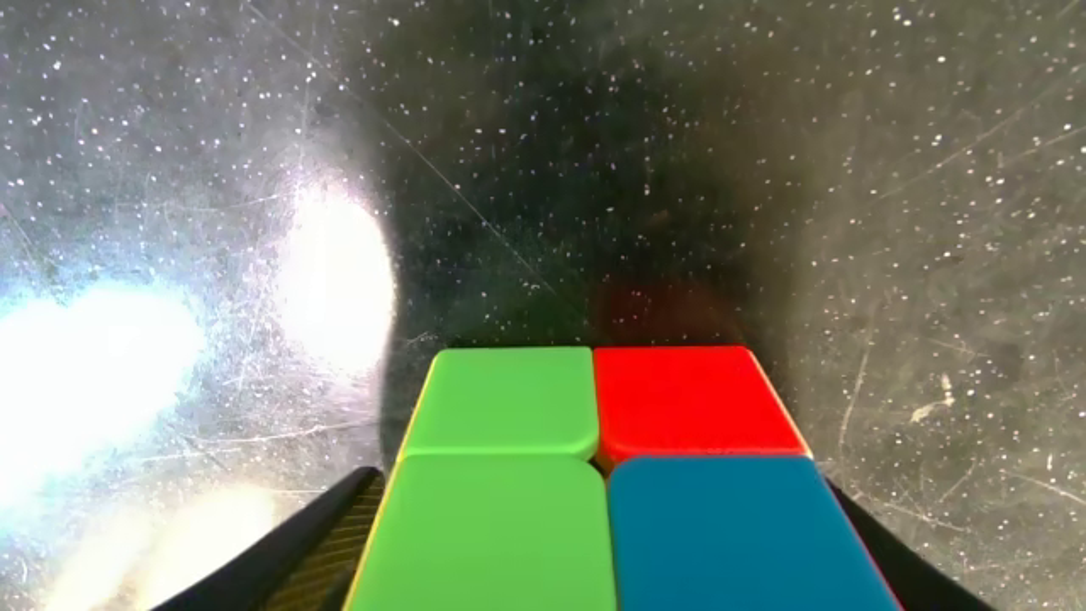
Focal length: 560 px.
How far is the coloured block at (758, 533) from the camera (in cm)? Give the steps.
True size ≈ 2.5 cm
Edge pixels: (613, 533), (854, 533)
Size in the image = 854 − 613 = 241 px
Distance = focal length × true size ÷ size in the image = 560 × 2.5 ÷ 241 = 5.8 cm
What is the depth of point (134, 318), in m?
0.091
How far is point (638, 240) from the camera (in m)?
0.081
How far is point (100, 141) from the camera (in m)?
0.078
